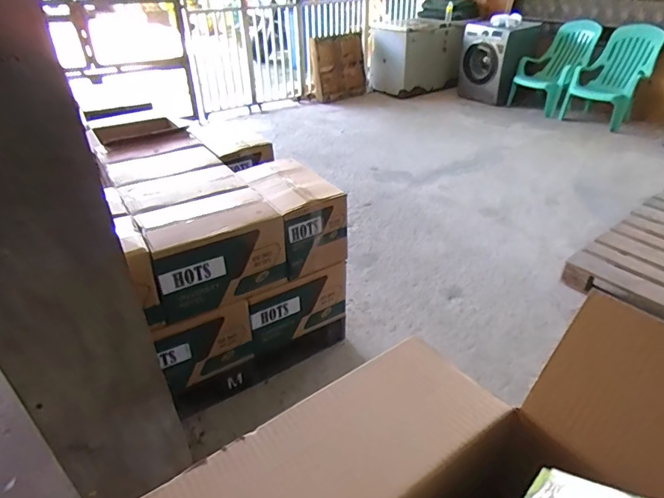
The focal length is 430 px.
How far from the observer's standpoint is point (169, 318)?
1375 millimetres

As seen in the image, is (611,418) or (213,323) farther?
(213,323)

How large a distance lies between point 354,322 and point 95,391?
51.18 inches

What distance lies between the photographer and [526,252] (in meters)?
2.505

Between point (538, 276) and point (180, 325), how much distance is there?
6.099ft

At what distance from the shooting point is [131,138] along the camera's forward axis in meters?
2.082

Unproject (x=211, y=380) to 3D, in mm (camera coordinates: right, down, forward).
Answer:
(-438, 482, 1576)

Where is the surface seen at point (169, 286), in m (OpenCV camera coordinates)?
(-0.501, 0.114, 1.330)

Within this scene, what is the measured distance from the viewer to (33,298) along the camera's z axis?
840mm

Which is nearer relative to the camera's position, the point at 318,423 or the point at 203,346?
the point at 318,423

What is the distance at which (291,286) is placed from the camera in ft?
5.349

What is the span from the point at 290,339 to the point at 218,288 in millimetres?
452

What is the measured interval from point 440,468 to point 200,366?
1.228 metres

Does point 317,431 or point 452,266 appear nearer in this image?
point 317,431

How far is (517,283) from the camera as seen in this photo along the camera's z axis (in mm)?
2296

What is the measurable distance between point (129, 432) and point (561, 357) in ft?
3.399

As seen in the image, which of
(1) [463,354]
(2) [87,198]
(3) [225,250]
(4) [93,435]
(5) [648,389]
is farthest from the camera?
(1) [463,354]

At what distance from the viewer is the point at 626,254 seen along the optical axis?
2.283 meters

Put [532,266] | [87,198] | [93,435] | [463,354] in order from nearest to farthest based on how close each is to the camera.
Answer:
[87,198] < [93,435] < [463,354] < [532,266]

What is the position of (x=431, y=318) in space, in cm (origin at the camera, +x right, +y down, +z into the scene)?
(48.0, 33.6, 207.5)

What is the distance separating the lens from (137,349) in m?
0.967

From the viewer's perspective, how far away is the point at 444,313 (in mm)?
2130

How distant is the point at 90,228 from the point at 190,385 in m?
0.901
